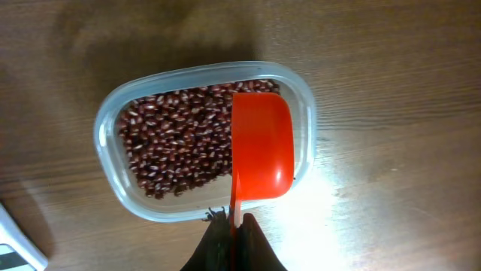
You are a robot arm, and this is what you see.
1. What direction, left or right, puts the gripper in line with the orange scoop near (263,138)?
right
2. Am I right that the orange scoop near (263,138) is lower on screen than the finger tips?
no
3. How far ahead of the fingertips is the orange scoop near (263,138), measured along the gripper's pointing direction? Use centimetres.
around 3.1 cm
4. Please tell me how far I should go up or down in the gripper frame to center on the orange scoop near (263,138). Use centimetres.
up: 2.3 cm
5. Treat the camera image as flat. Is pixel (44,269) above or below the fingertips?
below
